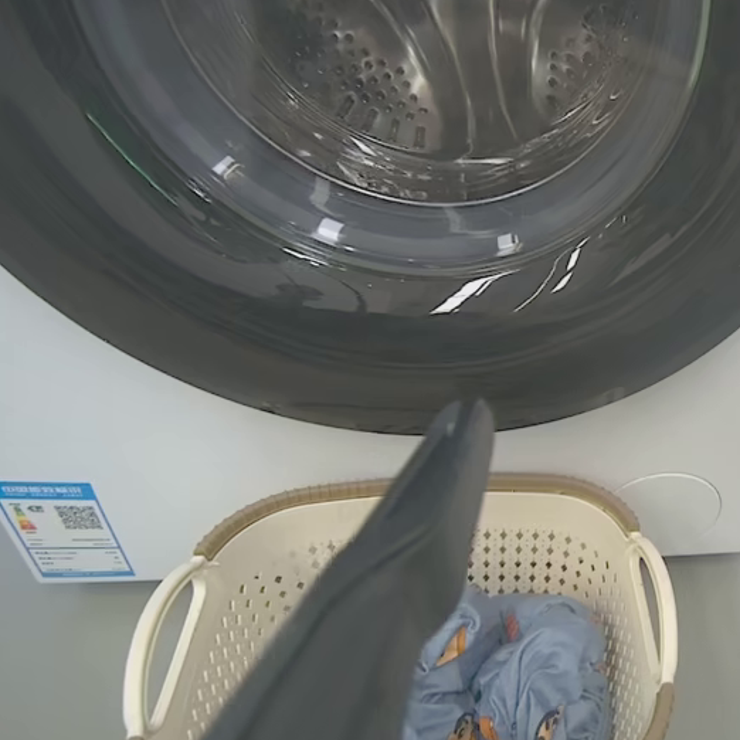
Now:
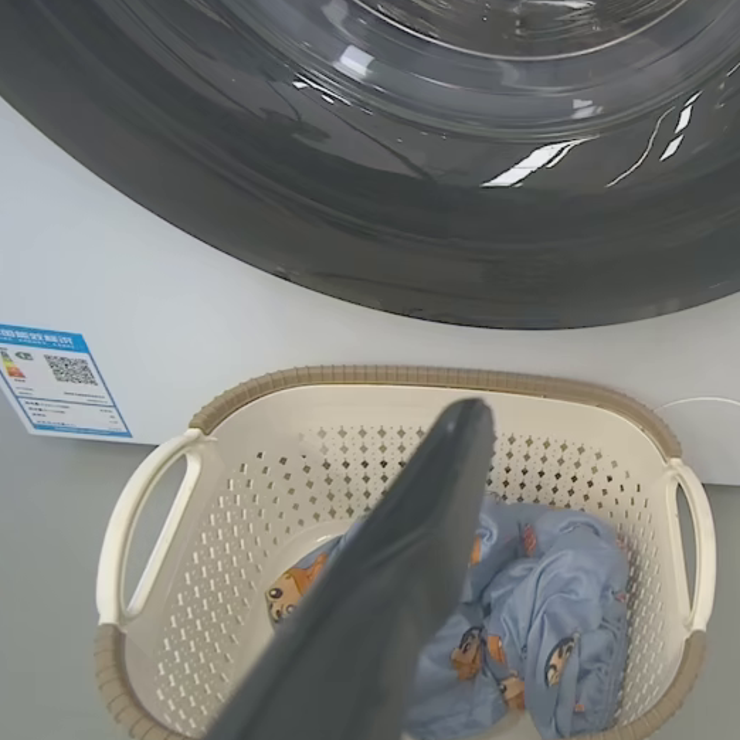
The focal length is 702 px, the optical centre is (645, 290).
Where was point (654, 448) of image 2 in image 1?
[615, 526]
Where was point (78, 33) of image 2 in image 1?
[95, 229]
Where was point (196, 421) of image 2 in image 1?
[199, 549]
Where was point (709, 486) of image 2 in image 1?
[669, 557]
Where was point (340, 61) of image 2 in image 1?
[317, 232]
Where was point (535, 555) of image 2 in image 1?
[516, 638]
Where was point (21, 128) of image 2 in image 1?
[41, 308]
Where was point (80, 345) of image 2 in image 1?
[87, 493]
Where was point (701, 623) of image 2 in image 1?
[668, 675]
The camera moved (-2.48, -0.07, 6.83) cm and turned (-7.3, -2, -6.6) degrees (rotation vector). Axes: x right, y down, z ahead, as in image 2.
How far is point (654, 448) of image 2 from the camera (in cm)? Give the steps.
In image 1: (615, 526)
Lens distortion: small
Corrected for the turn = (615, 526) rotated by (7.3, 2, 6.6) degrees = (619, 427)
Disparity in x = 619 - 654 = -35 px
Pixels from centre = 619 - 645 = -26 px
Depth = (focal length · move right - pixels from centre · move ahead) / disparity = (702 · (-2.48) - (-26) · 6.83) / (-35) = (-1740.96 - (-177.58)) / (-35) = -1563.38 / (-35) = 44.7 cm
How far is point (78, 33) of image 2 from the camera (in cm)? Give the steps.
In image 1: (95, 229)
Lens distortion: too large to triangulate
Depth ≈ 27.7 cm
